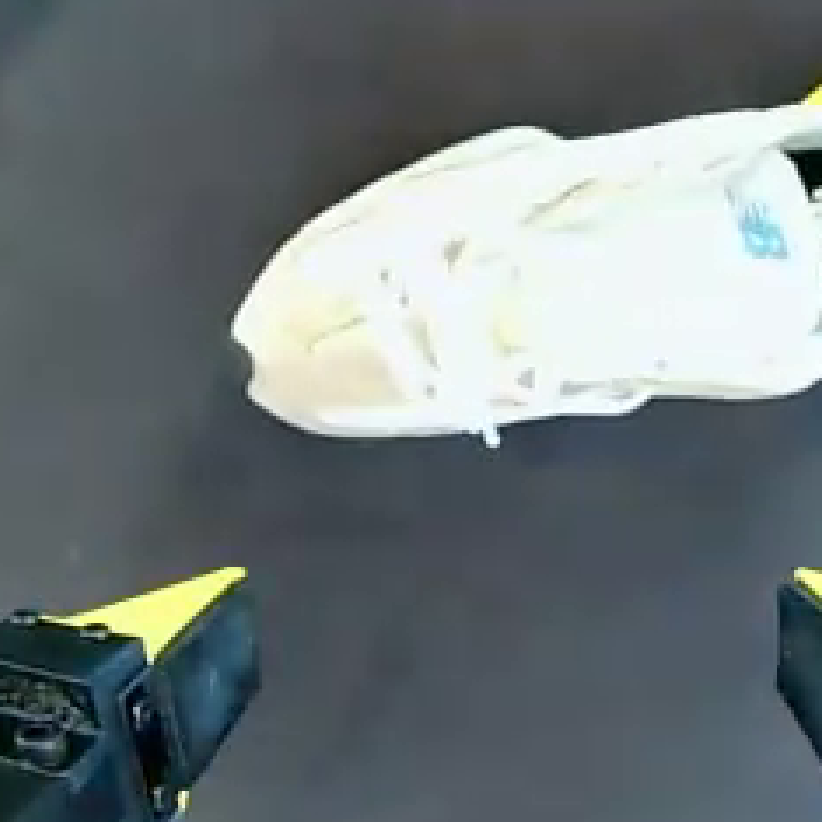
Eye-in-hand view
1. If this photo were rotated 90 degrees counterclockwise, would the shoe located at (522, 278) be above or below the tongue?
below
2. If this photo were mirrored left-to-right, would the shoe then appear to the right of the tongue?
yes
